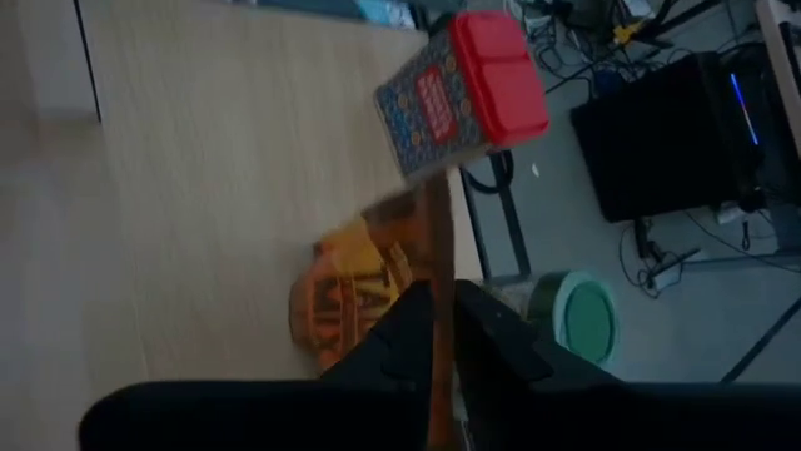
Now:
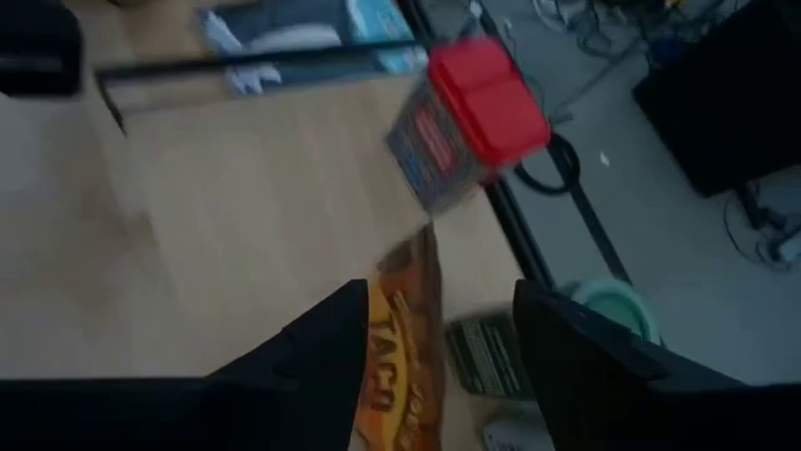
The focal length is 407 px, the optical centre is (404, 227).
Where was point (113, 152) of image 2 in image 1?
[30, 28]
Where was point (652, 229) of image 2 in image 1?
[562, 242]
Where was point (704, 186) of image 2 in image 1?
[609, 212]
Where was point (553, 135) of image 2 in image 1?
hidden
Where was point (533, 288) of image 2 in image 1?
on the gripper
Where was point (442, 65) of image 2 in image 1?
[466, 29]
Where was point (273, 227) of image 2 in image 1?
[243, 158]
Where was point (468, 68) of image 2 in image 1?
[490, 38]
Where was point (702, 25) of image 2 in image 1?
[639, 69]
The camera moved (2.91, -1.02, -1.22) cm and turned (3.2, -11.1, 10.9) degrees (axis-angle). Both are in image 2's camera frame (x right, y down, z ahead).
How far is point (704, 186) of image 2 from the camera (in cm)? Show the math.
Match in image 1: (609, 212)
Lens distortion: small
Corrected for the turn = (609, 212) rotated by (-3.2, 11.1, -10.9) degrees = (713, 183)
Shift in x = 713 - 704 = 9 px, too small to triangulate
Estimated depth ≈ 180.9 cm
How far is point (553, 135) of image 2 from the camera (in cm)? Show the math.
Match in image 1: hidden, so can't triangulate
Estimated depth ≈ 164.7 cm
